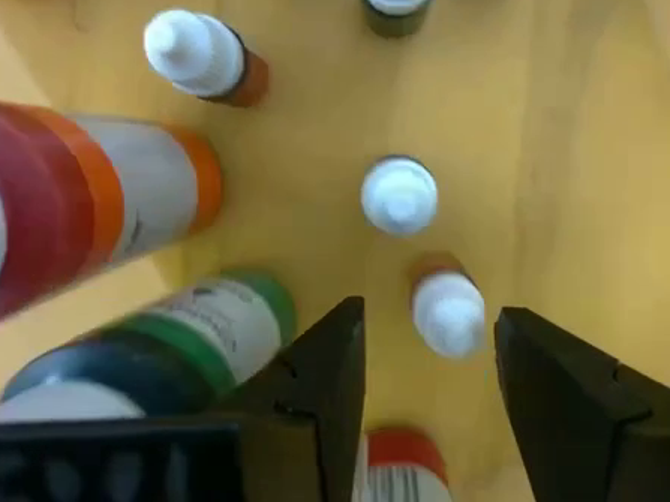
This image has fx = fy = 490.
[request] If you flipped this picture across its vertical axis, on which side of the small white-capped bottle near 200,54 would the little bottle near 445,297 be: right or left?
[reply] left
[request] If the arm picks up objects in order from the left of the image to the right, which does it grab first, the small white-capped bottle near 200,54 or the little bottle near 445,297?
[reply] the small white-capped bottle
